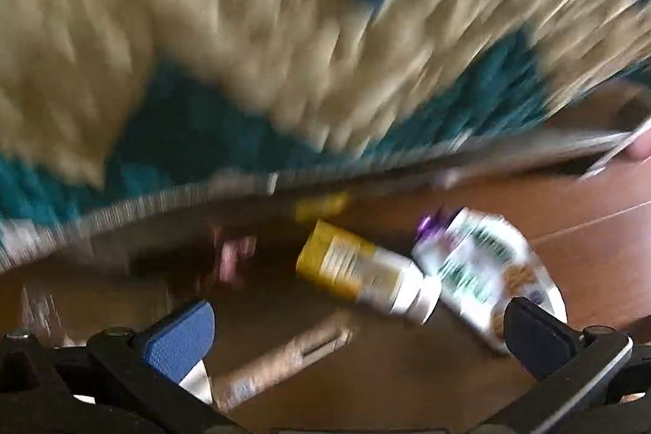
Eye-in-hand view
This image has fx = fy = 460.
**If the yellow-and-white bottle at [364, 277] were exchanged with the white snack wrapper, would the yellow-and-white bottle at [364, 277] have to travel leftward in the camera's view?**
no

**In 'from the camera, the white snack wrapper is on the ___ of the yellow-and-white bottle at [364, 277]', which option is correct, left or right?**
right

